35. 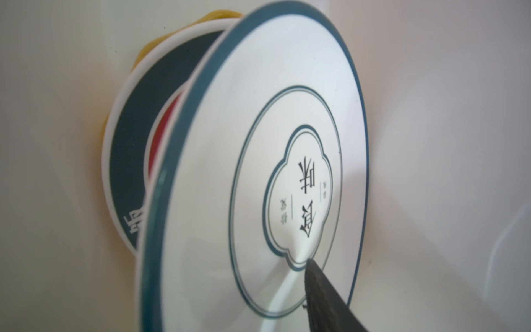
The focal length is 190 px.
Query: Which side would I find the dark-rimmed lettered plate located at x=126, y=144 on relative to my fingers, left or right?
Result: Left
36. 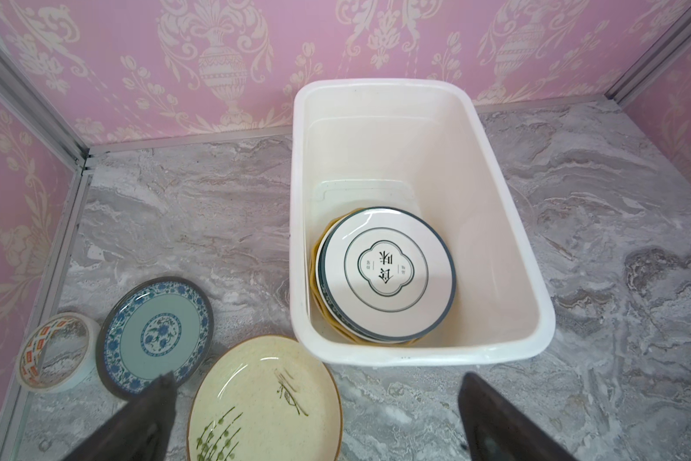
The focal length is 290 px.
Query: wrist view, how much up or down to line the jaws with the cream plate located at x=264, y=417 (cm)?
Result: Down by 27.6 cm
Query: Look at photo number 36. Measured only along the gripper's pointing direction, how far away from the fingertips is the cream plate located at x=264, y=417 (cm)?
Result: 16.2 cm
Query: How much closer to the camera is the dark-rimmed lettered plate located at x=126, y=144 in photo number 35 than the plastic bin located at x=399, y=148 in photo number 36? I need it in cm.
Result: 36.7 cm
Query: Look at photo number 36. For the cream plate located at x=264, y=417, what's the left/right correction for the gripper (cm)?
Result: Left by 6.2 cm
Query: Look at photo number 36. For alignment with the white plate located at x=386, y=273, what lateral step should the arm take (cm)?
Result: Right by 9.9 cm
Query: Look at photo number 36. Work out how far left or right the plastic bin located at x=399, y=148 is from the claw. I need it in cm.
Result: Right by 14.2 cm
